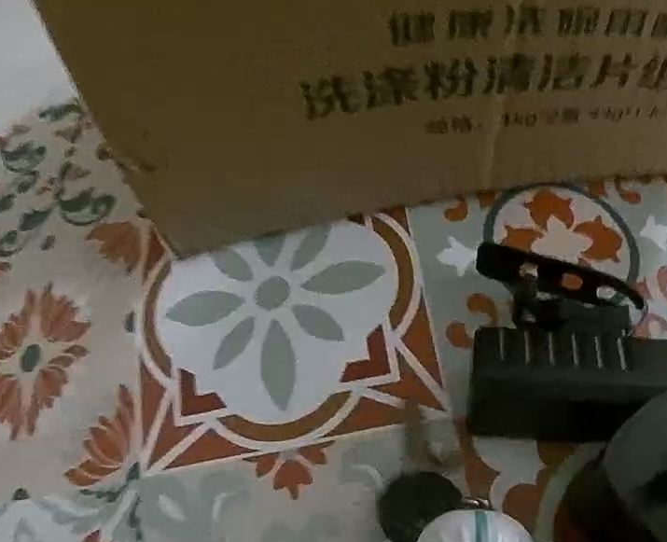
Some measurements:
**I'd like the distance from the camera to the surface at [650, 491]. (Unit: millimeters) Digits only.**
92

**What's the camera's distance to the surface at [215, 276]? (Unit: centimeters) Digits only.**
18.5

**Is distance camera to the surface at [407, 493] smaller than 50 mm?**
nope

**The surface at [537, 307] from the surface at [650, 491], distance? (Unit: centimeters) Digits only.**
6.1

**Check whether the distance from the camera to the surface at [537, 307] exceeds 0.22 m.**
nope

